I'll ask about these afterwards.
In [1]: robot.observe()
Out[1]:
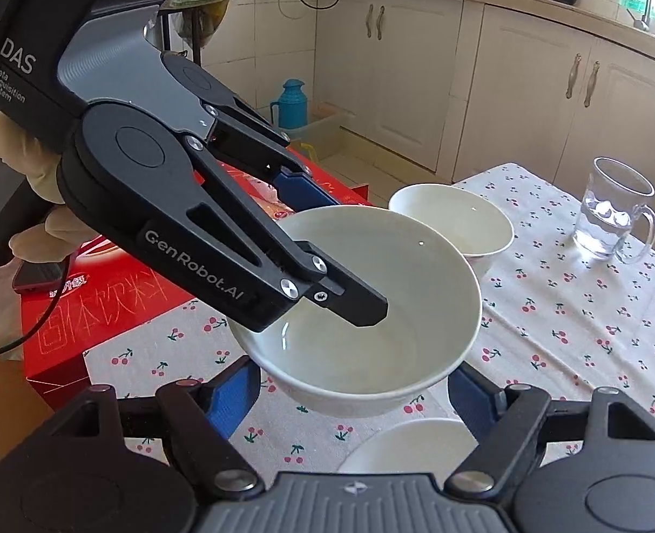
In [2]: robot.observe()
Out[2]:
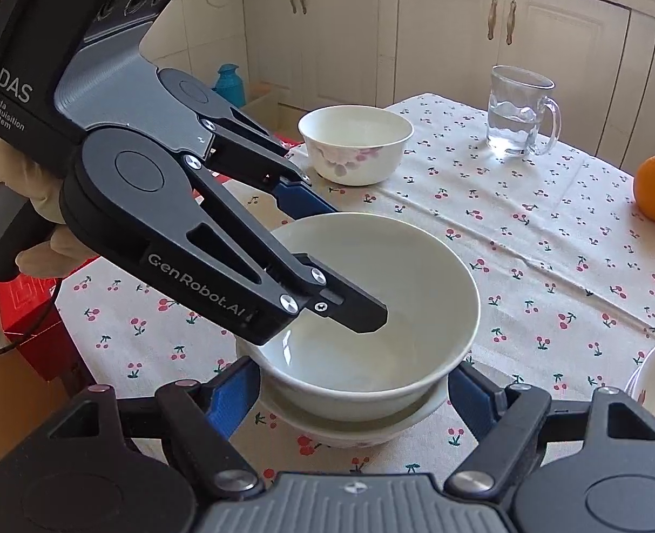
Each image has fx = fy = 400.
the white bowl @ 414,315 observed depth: 18 centimeters.
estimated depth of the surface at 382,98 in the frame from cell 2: 142 centimeters.
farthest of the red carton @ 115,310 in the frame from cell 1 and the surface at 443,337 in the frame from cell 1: The red carton @ 115,310 in the frame from cell 1.
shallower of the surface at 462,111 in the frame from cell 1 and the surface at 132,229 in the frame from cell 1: The surface at 132,229 in the frame from cell 1.
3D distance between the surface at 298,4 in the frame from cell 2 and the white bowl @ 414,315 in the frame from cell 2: 165 centimeters.
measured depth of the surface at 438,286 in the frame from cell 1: 17 centimeters.
